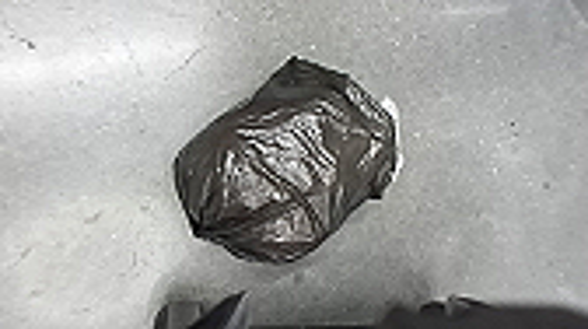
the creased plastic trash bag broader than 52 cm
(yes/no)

No

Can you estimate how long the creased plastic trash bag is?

It comes to about 32.8 cm.

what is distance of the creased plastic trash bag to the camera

42.4 cm or so.

